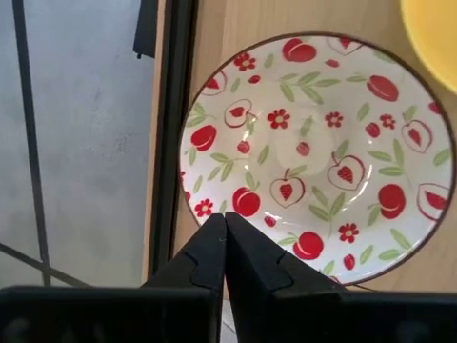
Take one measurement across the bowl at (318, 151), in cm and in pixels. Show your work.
Actual span ≈ 11.6 cm
Opposite edges: (195, 96), (448, 202)
Span in pixels = √((448 − 195)² + (202 − 96)²) = 274 px
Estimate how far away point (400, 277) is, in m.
0.21
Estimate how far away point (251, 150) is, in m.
0.19
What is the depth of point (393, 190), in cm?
14.9
